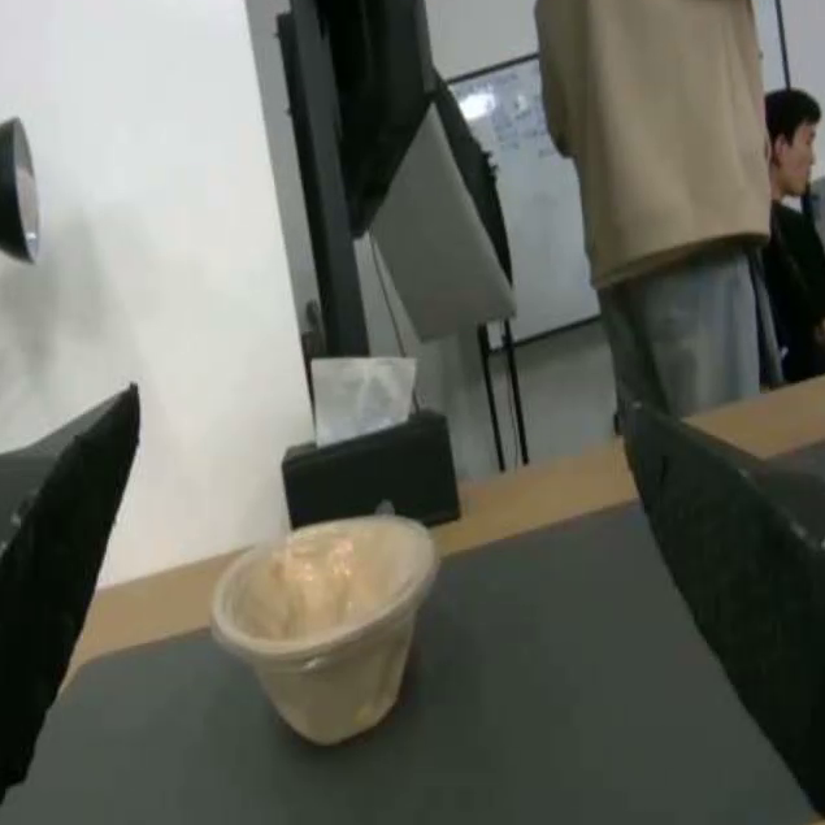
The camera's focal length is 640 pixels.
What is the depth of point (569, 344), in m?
3.025
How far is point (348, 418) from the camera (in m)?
0.767
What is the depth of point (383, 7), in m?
0.846
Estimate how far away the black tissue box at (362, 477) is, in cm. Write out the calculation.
True span ≈ 19.4 cm
Edge pixels: (285, 490), (453, 464)
Span in the image = √((453 - 285)² + (490 - 464)²) = 170 px
Depth = focal length · true span / span in the image = 640 · 19.4 / 170 = 73.0 cm
